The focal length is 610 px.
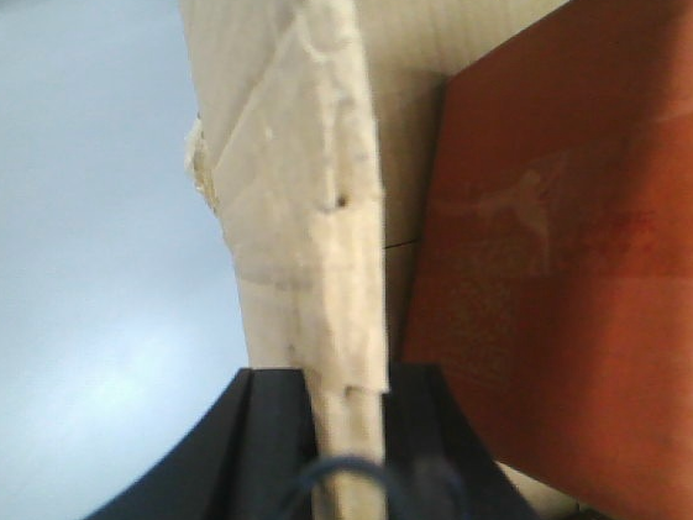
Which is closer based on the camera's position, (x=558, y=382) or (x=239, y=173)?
(x=239, y=173)

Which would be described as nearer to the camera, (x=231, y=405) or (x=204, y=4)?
(x=231, y=405)

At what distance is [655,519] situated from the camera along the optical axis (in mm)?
189

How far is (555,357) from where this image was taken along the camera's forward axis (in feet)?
0.730

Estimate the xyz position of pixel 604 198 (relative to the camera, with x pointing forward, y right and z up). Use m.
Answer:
(0.214, 0.089, 0.022)

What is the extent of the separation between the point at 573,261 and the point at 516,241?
0.076 ft

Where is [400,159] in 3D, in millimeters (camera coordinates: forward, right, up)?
(287, 26, 47)

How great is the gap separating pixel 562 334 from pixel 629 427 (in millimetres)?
39

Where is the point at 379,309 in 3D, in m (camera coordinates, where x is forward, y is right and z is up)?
(0.092, 0.005, -0.007)

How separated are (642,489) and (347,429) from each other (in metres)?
0.142

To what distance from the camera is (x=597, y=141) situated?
21.8 cm

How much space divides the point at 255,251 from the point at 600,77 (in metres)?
0.143

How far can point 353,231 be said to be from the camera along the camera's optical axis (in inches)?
3.60

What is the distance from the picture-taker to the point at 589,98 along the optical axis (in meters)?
0.220

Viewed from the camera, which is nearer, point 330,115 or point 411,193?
point 330,115

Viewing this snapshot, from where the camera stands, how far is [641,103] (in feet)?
0.667

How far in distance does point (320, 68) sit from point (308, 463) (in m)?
0.057

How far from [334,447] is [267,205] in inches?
2.26

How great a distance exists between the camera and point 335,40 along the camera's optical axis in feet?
0.286

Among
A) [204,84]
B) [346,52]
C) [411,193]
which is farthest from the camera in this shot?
[411,193]

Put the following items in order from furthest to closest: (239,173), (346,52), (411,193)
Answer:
(411,193)
(239,173)
(346,52)

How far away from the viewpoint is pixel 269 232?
0.432ft

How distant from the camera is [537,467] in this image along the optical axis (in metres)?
0.228
